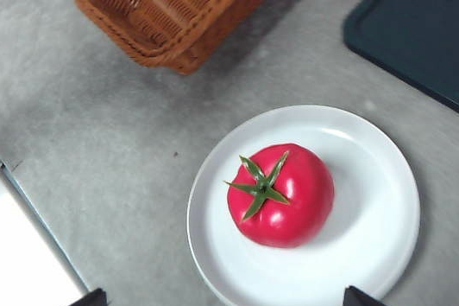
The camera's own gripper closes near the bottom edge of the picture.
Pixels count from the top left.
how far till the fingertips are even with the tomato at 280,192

Along the tool axis, the tomato at 280,192 sits beyond the tool tip by 16.6 cm.

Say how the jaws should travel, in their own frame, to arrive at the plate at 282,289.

Measured from the fingertips in the gripper's own frame, the plate at 282,289 lies 4.5 cm right, 10.3 cm down and 16.2 cm forward.

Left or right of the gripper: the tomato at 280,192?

The tomato at 280,192 is positioned to the gripper's right.

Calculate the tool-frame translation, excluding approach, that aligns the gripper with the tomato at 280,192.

The alignment correction needed for the tomato at 280,192 in the end effector's frame is 4.0 cm right and 2.2 cm down.

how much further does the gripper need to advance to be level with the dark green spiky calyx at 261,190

The fingertips would come level with the dark green spiky calyx at 261,190 after a forward move of 17.1 cm.

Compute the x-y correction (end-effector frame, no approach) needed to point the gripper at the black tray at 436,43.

The in-plane displacement between the gripper axis and the black tray amounts to 17.9 cm right and 8.1 cm up.

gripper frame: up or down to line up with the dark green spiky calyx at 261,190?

To aim directly at the dark green spiky calyx at 261,190, the end effector must shift, in its own frame, down.

